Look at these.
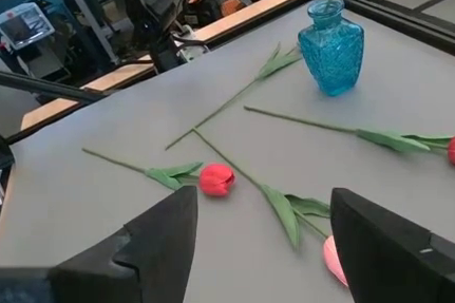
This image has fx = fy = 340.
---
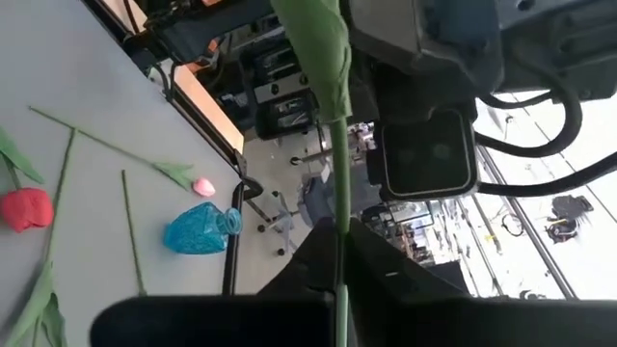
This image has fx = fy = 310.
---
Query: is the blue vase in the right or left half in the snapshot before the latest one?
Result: Right.
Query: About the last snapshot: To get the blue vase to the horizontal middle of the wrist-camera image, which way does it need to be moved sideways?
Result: Right.
